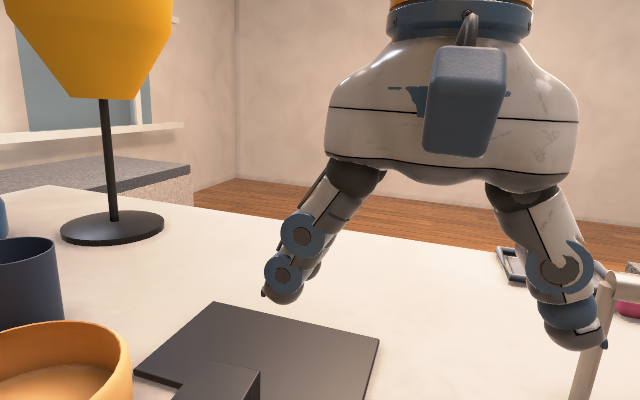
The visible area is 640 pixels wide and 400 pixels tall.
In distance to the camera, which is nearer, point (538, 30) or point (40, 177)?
point (40, 177)

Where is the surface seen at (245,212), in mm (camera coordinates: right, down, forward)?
(-664, 111, 3383)

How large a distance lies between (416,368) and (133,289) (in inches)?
15.26

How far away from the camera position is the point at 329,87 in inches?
162.66

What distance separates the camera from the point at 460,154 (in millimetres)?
106

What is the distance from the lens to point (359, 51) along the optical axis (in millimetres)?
3950

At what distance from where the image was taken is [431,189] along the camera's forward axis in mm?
4057

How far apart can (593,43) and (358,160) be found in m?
4.203

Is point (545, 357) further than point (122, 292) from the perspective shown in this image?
No

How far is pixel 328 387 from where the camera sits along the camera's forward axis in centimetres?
35.8

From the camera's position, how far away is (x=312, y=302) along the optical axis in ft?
1.706

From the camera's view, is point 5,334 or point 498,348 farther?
point 498,348

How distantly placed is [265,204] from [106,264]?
10.073ft

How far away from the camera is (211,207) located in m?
3.476

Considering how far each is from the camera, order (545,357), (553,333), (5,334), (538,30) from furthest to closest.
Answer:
1. (538,30)
2. (545,357)
3. (5,334)
4. (553,333)

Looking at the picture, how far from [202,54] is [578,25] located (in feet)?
11.445

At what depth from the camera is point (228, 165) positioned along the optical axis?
455.2 cm

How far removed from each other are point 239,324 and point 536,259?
36.1 cm

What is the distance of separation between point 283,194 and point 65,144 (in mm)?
2043

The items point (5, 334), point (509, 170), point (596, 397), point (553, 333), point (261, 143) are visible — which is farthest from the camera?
point (261, 143)

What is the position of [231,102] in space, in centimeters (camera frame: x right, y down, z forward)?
(-103.5, -114.1, 443.8)

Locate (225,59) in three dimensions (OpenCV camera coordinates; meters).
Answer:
(-1.048, -1.558, 4.206)

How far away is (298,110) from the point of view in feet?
14.101
